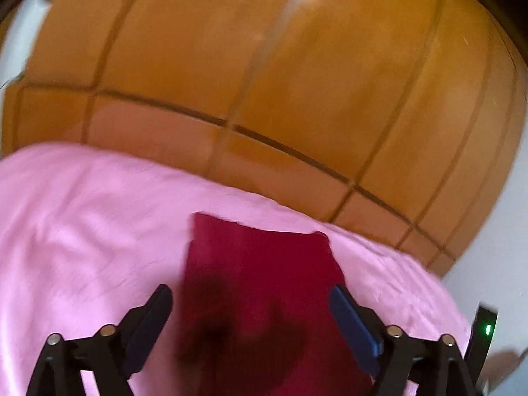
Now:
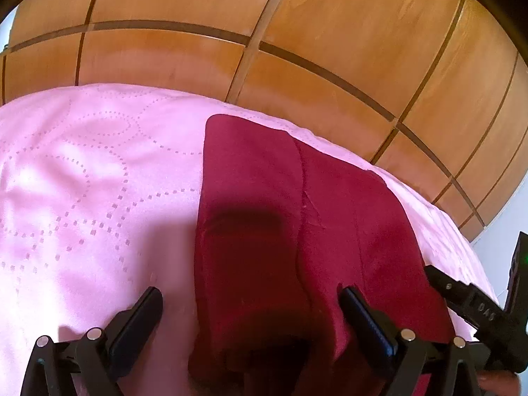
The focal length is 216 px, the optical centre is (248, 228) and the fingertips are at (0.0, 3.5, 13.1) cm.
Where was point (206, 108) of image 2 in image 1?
[190, 189]
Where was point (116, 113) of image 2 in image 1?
[124, 189]
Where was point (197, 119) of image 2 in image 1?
[183, 200]
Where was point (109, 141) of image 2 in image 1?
[121, 215]
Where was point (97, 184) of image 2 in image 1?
[117, 250]
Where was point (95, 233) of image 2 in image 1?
[121, 285]
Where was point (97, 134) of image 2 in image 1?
[112, 208]
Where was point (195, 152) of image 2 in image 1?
[181, 230]
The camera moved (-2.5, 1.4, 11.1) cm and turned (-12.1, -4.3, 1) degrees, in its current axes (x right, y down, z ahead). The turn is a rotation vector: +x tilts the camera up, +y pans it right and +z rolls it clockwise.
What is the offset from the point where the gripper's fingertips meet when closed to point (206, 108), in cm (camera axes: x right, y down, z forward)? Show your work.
Match in image 1: (190, 189)
Lens distortion: too large to triangulate
Depth by eye ~ 28.1 cm
Right of the camera ~ -6.4 cm
Down from the camera ~ -17.9 cm
Offset = (right, down, depth) - fingertips = (-6.4, -17.9, 28.1) - (0.0, 3.5, 13.1) = (-6.4, -21.4, 15.0) cm
Between the fingers? no
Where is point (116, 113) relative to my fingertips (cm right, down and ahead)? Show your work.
Match in image 1: (124, 189)
Lens distortion: too large to triangulate
Depth by eye ~ 21.2 cm
Right of the camera ~ -17.2 cm
Down from the camera ~ -15.0 cm
Offset = (right, down, depth) - fingertips = (-17.2, -15.0, 21.2) - (0.0, 3.5, 13.1) = (-17.2, -18.5, 8.1) cm
Between the fingers? no
